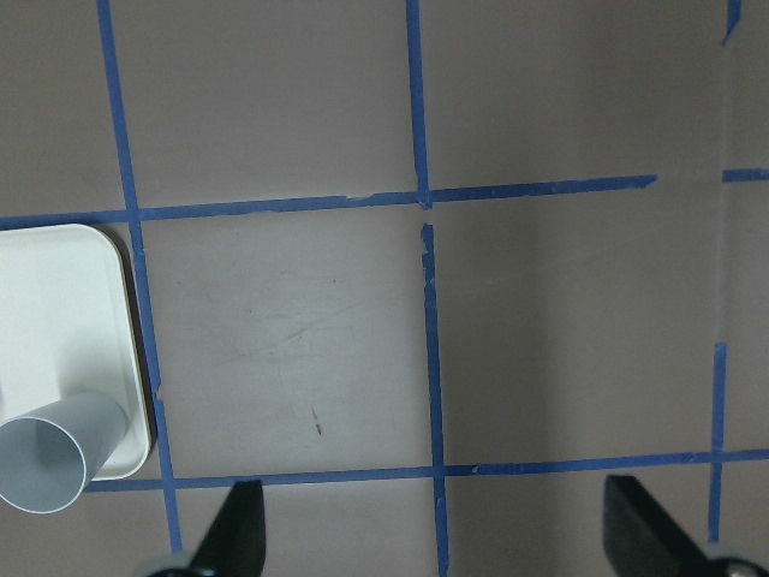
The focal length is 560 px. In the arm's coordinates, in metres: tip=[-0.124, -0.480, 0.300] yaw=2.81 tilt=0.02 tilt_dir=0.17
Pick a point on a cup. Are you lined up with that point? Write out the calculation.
Cup: pixel (57, 445)
Spot straight below the gripper: (411, 313)
Error right in the image ≈ -0.297 m
Error up in the image ≈ -0.102 m
Image right, in the arm's axes = (cos(yaw), sin(yaw)) = (cos(2.81), sin(2.81)) = (-0.946, 0.326)
Image up, in the arm's axes = (-sin(yaw), cos(yaw)) = (-0.326, -0.946)
Move = error right × image right + error up × image up = -0.297 × (-0.946, 0.326) + (-0.102) × (-0.326, -0.946) = (0.314, 0.000) m
New position = tip + move = (-0.124, -0.480) + (0.314, 0.000) = (0.190, -0.480) m
Length of the move = √(0.314² + 0.000²) = 0.314 m
Lined up (within 0.02 m)? 0.314 ≥ 0.02, so no
